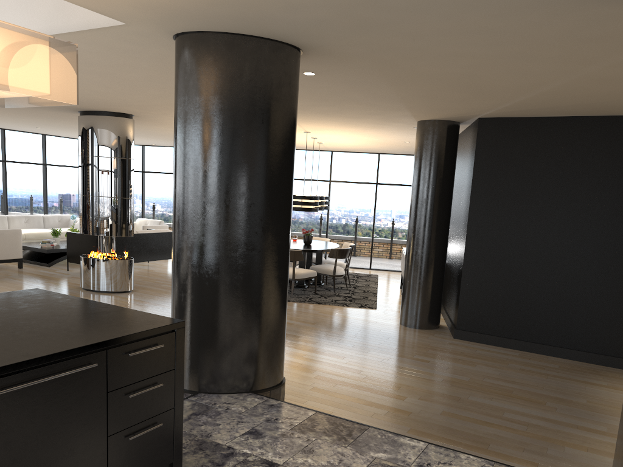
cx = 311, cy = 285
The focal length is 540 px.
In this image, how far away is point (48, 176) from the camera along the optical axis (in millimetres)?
13046

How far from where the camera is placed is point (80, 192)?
8.29 metres

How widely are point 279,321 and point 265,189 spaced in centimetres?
101

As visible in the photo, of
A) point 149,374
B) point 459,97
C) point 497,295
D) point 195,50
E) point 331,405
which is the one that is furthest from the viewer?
point 497,295

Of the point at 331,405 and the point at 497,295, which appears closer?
the point at 331,405

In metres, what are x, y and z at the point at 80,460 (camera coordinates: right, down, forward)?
(-0.95, 0.72, 2.20)

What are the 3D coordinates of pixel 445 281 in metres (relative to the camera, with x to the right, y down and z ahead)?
(2.07, -0.06, 8.30)

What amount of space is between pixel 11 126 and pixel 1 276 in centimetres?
388

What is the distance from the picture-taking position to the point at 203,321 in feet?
12.7

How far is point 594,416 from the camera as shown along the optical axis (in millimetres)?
4548

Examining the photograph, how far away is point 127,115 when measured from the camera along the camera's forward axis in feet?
26.4

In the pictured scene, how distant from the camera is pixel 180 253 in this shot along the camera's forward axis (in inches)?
152

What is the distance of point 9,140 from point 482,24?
1204 centimetres

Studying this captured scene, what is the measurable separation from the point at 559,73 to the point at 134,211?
1266 cm

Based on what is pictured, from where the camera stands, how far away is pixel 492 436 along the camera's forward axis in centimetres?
404

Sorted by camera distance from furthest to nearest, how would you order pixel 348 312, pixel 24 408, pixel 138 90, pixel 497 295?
1. pixel 348 312
2. pixel 497 295
3. pixel 138 90
4. pixel 24 408

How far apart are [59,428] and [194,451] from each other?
1109mm

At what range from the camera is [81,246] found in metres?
9.89

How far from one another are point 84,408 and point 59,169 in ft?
41.7

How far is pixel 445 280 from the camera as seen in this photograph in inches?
327

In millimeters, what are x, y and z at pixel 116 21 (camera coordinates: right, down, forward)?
(-1283, -1734, 3535)

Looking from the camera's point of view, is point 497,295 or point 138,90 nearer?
point 138,90

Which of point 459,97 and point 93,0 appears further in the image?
point 459,97
